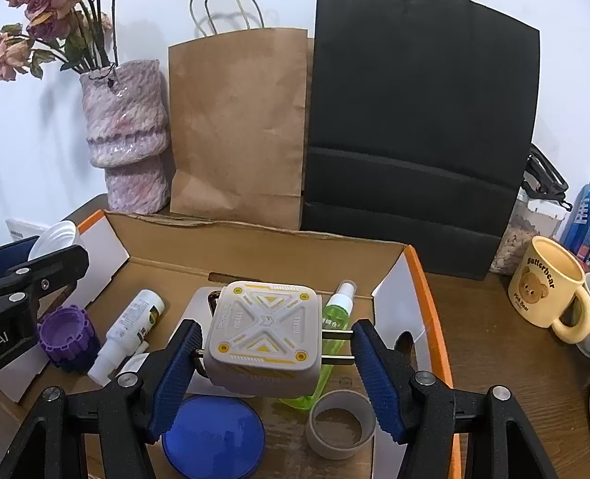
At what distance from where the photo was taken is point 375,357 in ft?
0.286

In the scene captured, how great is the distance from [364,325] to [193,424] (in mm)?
126

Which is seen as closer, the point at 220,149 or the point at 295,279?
the point at 295,279

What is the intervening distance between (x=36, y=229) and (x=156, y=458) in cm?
91.9

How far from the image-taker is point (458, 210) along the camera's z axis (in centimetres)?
28.0

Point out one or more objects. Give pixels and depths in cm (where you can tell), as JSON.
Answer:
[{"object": "blue disc", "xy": [214, 439], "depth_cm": 13.4}, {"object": "grey tape ring", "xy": [340, 428]}, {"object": "box", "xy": [262, 240], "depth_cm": 25.6}, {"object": "green spray bottle", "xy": [333, 319], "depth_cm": 21.4}, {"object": "yellow bear mug", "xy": [549, 286]}]

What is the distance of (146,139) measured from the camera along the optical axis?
33.4 centimetres

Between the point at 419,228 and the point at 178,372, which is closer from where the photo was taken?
the point at 178,372

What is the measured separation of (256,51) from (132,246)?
27.4 centimetres

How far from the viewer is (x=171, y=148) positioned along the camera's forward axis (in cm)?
40.3

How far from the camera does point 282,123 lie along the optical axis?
317mm

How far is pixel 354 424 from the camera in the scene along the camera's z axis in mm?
164

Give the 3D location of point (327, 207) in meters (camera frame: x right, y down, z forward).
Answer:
(0.036, -0.036, 0.312)

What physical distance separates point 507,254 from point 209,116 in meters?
0.436

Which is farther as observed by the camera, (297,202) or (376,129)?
(297,202)

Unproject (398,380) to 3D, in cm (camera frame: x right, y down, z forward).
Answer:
(3.2, 4.2, 7.4)

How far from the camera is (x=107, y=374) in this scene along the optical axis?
0.161 metres

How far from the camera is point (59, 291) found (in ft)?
0.643
